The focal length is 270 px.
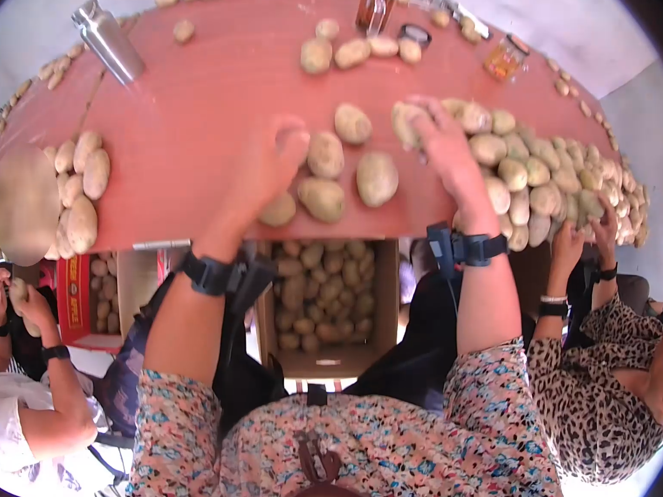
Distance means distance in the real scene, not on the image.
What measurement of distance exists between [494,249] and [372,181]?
0.177m

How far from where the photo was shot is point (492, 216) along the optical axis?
0.254 m

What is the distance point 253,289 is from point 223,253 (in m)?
0.057

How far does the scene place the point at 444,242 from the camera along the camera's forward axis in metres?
0.302

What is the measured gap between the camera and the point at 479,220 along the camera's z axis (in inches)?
9.99

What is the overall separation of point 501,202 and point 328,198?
0.823 feet

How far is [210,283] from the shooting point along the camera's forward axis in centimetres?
23.2

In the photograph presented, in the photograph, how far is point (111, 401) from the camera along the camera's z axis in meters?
0.328

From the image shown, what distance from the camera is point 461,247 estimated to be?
0.291 meters

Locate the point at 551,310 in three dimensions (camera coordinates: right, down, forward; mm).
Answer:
(380, 97, 324)

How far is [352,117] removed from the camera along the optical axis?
0.354 metres

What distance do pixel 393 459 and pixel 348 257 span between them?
1.560ft

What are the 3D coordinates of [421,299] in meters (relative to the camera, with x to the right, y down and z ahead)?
(0.162, 0.089, 0.450)

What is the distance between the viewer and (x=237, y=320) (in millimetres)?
288

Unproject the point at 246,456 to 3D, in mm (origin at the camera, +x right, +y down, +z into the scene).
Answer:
(-80, 204, 189)

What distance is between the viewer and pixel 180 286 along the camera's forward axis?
227 mm

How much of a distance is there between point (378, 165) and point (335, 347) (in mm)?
490
